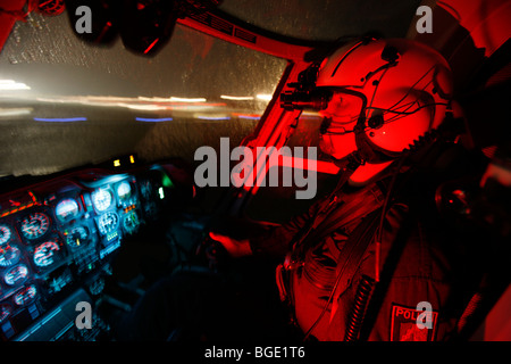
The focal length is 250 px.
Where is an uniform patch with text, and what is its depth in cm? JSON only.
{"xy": [410, 324], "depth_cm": 43.4}
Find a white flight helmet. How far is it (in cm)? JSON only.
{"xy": [388, 92], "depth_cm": 56.8}
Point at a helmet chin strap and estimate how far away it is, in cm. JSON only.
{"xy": [370, 147], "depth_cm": 59.8}
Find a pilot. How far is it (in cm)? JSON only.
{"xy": [376, 203], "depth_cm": 56.9}
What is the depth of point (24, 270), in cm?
78.2
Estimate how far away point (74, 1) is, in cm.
48.8
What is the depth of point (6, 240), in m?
0.74
